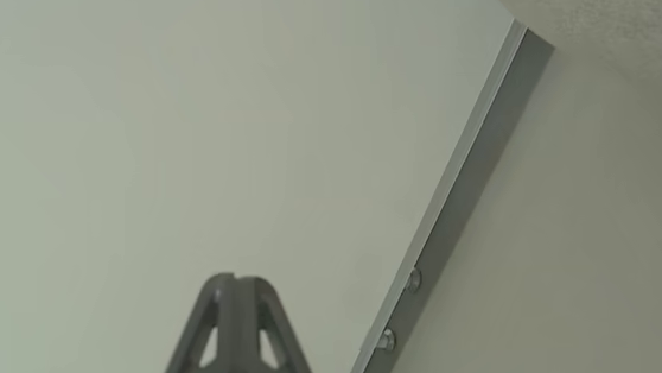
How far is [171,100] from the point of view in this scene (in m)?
0.604

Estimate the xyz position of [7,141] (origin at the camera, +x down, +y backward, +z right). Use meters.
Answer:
(-0.049, -0.563, -0.334)

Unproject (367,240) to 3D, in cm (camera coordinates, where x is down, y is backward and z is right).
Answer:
(7.0, -74.9, 4.4)

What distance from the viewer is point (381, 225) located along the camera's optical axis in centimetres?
74.6

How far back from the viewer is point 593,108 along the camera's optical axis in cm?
66.3

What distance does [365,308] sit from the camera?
31.39 inches

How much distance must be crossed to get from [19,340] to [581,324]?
2.075ft

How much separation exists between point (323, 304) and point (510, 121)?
12.69 inches

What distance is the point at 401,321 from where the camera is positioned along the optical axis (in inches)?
35.08

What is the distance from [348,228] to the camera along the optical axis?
0.733 meters

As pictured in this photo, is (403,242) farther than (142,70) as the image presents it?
Yes

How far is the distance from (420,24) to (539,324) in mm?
342

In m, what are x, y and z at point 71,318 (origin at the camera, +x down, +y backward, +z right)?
(0.164, -0.671, -0.319)

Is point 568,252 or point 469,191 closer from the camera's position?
point 568,252

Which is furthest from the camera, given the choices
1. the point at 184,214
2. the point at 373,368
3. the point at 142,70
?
the point at 373,368

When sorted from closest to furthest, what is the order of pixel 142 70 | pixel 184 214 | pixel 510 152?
pixel 142 70
pixel 184 214
pixel 510 152

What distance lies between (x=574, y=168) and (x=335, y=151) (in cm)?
24.7

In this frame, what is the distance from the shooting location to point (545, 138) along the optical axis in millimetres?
712

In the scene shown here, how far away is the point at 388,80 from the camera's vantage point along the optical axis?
667 mm

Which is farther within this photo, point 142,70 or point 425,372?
point 425,372

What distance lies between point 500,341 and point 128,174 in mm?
466

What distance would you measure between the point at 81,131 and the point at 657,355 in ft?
1.891

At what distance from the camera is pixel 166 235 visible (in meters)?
0.664
